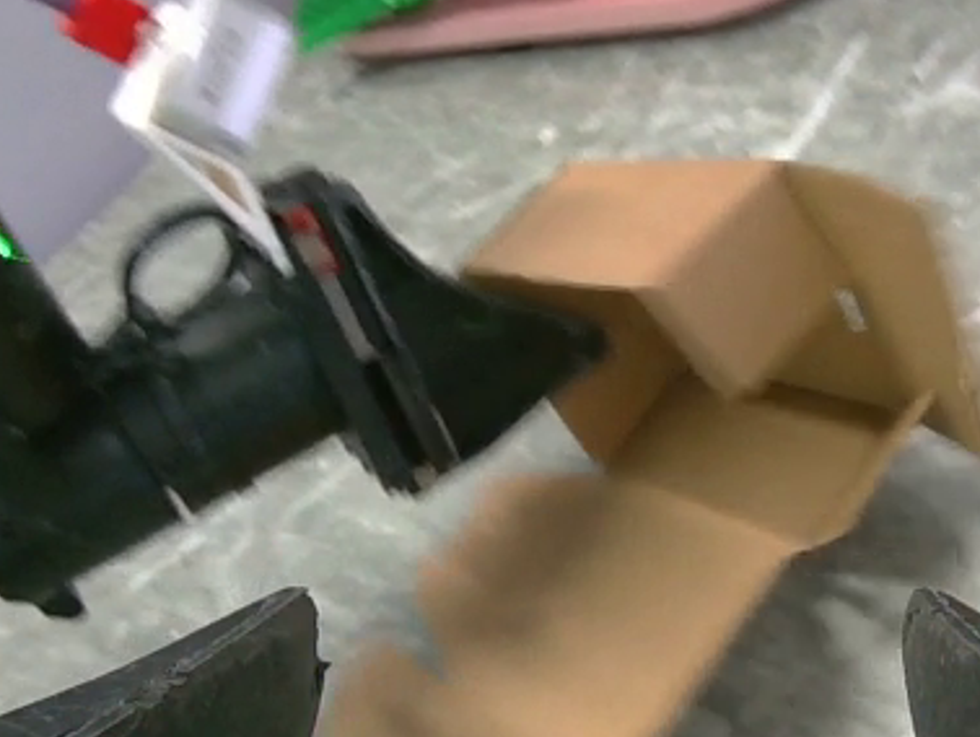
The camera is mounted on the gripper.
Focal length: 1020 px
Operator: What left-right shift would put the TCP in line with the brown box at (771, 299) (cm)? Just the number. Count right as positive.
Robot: 4.1
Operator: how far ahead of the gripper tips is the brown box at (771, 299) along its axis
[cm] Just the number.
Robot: 14.8
